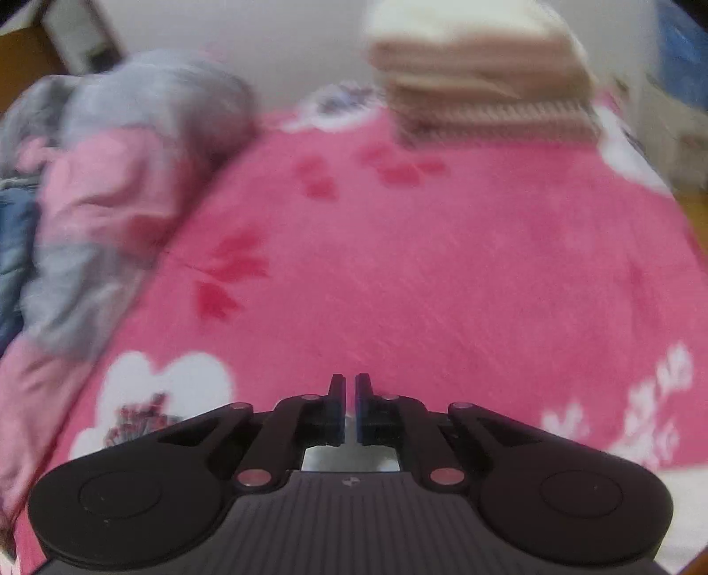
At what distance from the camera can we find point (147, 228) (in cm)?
33.8

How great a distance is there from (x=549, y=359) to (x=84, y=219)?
45.2 centimetres

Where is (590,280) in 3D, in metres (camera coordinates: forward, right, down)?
(0.170, 0.152, -0.016)

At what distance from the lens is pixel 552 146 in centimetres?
25.8

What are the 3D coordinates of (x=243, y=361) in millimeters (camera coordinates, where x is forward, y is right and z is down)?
(231, -79, 41)

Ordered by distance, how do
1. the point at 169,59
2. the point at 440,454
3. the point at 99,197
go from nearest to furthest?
the point at 440,454 < the point at 99,197 < the point at 169,59

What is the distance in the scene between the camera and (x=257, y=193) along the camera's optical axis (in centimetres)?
37.8

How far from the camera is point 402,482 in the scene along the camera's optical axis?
5.7 centimetres

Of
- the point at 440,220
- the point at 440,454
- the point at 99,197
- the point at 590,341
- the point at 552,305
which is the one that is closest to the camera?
the point at 440,454

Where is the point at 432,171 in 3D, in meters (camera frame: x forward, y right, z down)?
(0.290, 0.077, -0.127)

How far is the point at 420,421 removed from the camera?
8.2cm

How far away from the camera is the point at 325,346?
0.214m

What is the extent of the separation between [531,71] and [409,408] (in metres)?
0.318

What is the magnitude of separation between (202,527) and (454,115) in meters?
0.363

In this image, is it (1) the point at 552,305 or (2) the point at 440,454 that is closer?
(2) the point at 440,454

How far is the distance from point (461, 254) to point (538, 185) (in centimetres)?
10.6

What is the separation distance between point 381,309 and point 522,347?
9.3 centimetres

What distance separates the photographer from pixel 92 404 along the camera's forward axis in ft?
0.848

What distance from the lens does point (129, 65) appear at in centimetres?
33.4

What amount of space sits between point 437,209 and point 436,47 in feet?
0.537

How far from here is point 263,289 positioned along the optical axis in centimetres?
27.0

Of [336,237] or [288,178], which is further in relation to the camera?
[288,178]

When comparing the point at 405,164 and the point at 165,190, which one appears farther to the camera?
the point at 165,190
